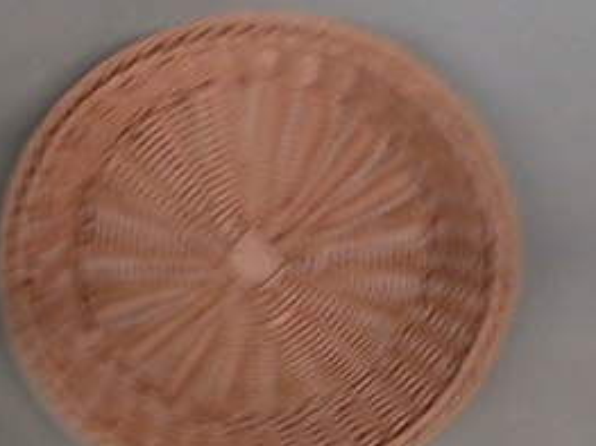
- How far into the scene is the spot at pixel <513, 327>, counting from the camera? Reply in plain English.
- The range from the camera to the spot at pixel <513, 327> is 0.588 m.
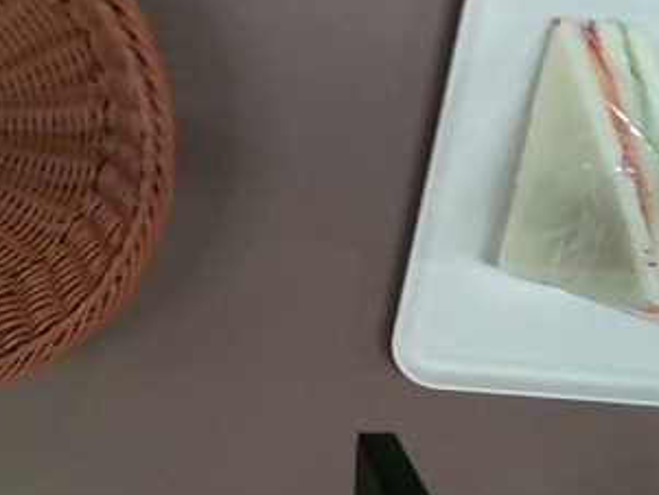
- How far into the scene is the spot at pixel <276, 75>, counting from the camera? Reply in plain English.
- The range from the camera to the spot at pixel <276, 75> is 0.444 m.
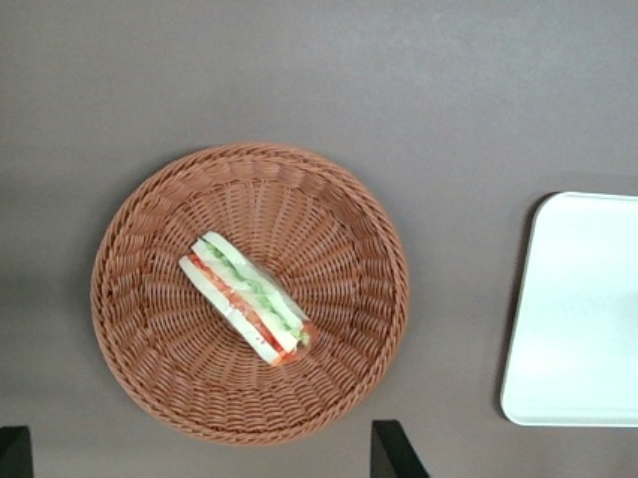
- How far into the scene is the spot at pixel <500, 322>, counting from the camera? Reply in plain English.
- The range from the camera to the spot at pixel <500, 322> is 0.646 m.
